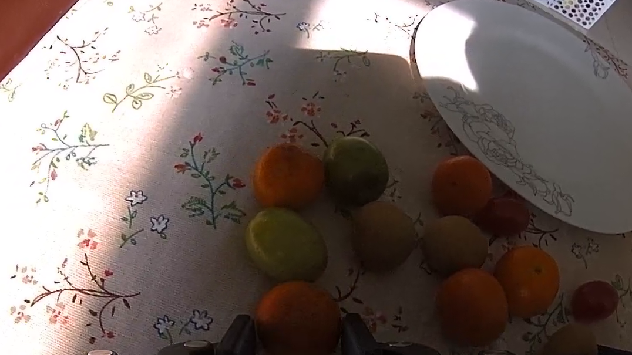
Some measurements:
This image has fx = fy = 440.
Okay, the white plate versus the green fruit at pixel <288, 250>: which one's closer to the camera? Pretty sure it's the green fruit.
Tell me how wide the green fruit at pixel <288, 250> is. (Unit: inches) About 1.4 in across.
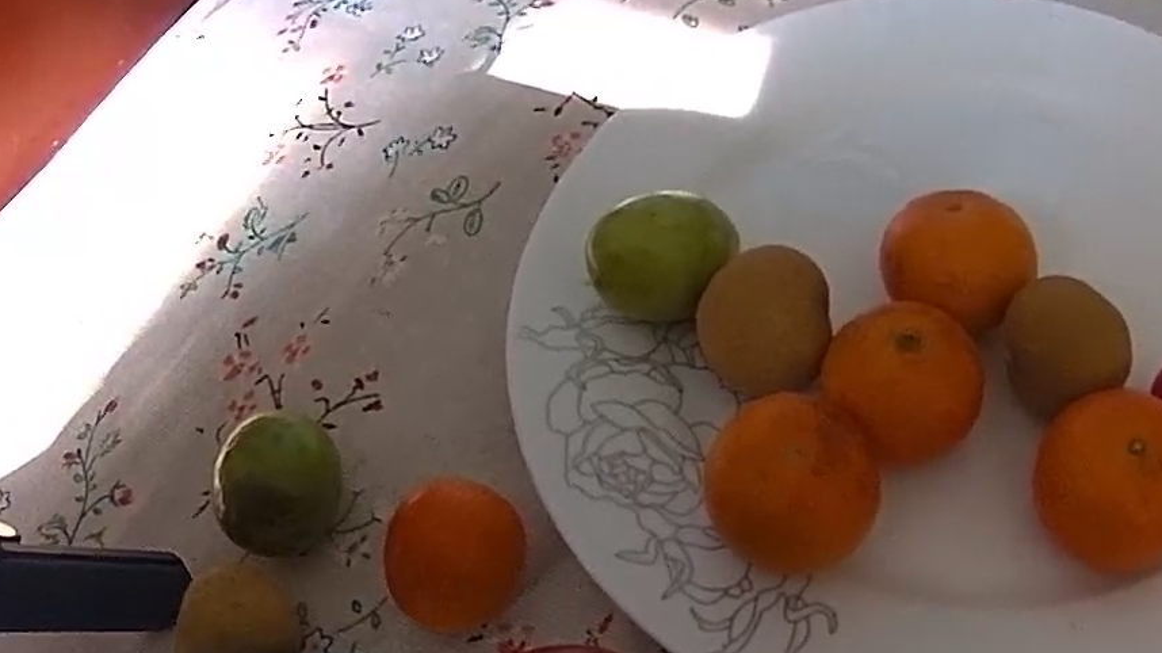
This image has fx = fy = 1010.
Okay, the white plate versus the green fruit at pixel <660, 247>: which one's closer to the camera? Pretty sure it's the white plate.
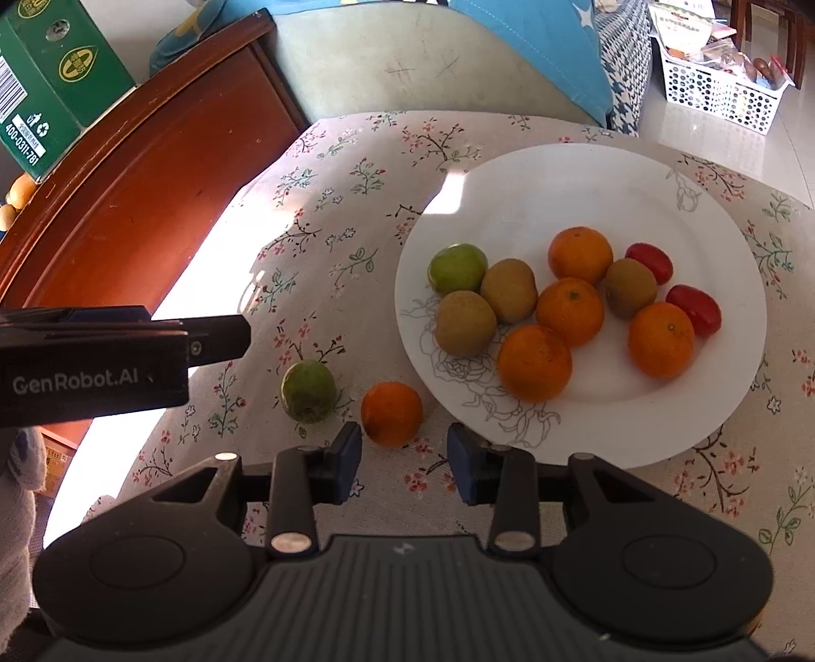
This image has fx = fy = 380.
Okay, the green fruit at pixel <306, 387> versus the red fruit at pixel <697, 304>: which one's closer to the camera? Pretty sure it's the red fruit.
